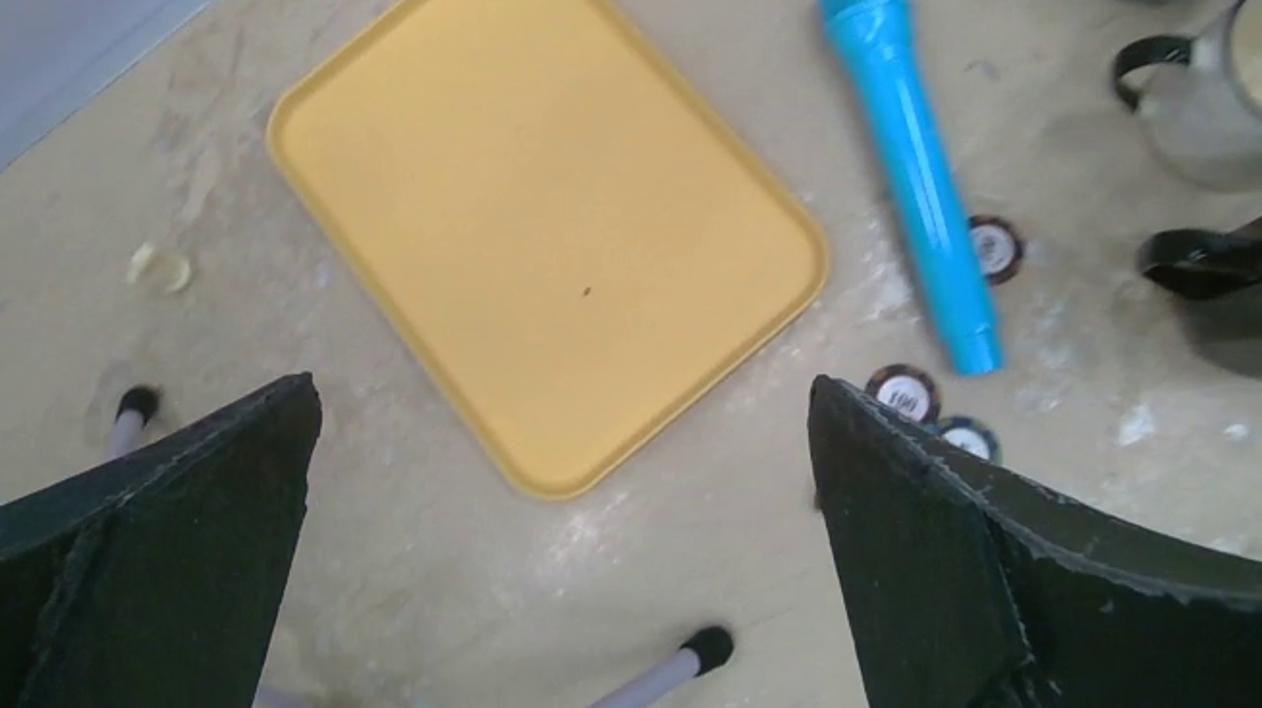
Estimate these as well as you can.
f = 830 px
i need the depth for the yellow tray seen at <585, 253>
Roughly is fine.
around 48 centimeters
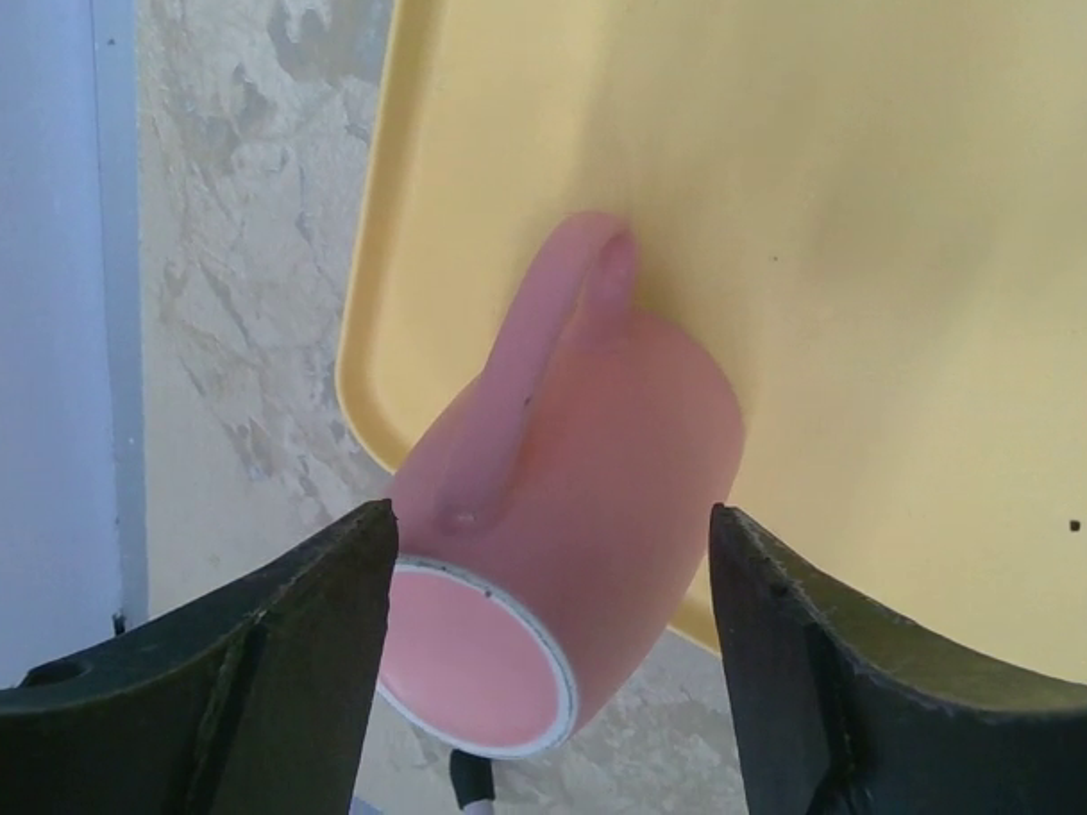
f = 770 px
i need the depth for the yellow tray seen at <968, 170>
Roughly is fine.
around 17 centimeters
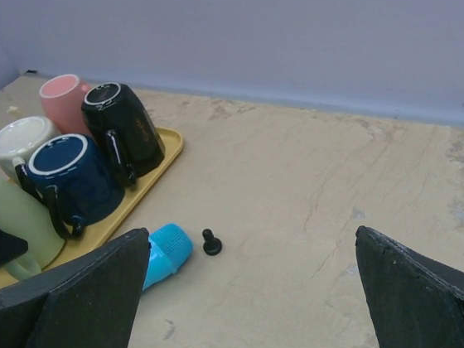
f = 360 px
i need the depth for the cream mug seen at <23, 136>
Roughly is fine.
around 46 centimeters
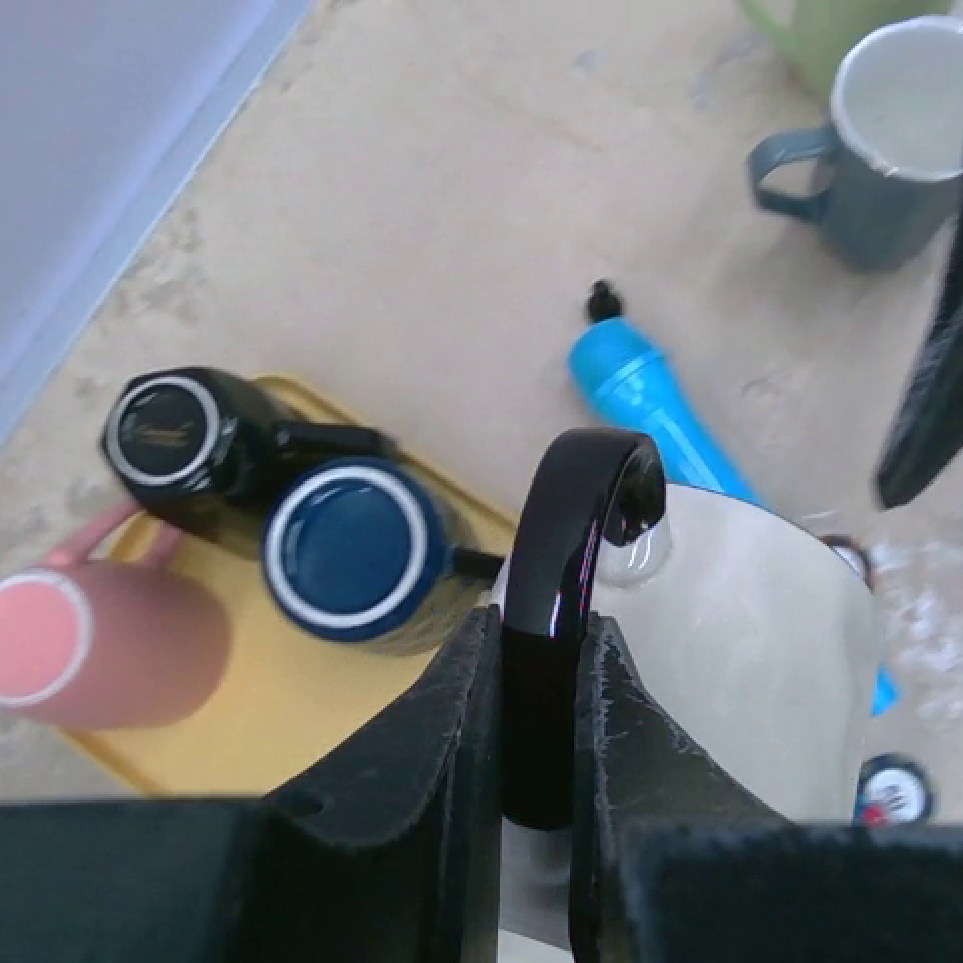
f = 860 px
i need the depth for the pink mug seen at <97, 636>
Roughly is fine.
around 36 centimeters
